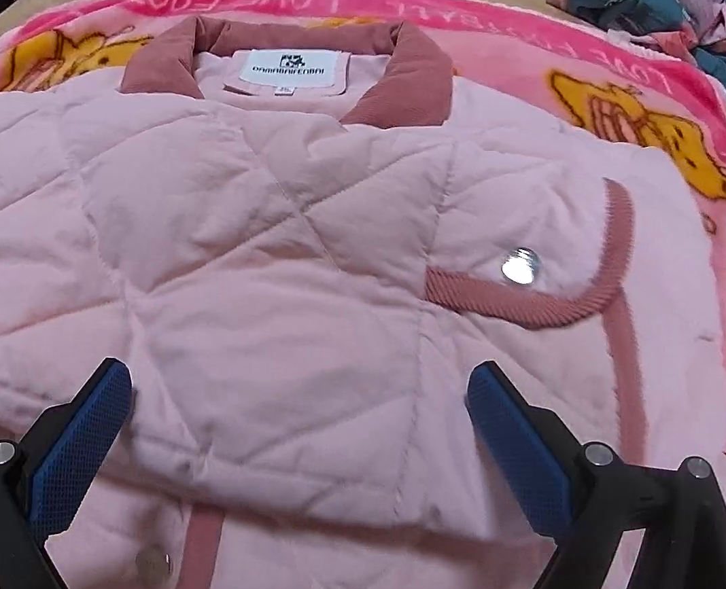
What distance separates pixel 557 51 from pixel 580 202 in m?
0.366

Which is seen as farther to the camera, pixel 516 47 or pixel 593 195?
pixel 516 47

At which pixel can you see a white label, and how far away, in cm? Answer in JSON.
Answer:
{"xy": [290, 68], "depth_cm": 27.1}

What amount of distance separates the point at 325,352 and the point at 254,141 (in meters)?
0.088

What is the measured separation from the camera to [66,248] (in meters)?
0.122

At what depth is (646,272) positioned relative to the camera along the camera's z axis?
0.162m

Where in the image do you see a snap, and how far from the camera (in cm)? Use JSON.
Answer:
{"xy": [520, 269], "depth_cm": 13.8}

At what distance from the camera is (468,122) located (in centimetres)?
24.1

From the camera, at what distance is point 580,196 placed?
145 millimetres

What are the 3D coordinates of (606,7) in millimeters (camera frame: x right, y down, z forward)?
(413, -428, 462)

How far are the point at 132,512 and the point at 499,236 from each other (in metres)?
0.168

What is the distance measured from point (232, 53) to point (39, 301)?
0.267m

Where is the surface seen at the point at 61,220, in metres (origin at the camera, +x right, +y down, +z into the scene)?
(-0.114, -0.026, 0.127)

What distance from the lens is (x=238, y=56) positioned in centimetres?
27.4

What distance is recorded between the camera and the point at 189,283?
0.125 metres

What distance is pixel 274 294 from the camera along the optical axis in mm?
128

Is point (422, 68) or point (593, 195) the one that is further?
point (422, 68)

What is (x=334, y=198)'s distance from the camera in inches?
5.69

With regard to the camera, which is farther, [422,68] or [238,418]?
[422,68]

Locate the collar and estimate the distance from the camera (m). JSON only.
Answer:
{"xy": [411, 68], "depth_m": 0.250}
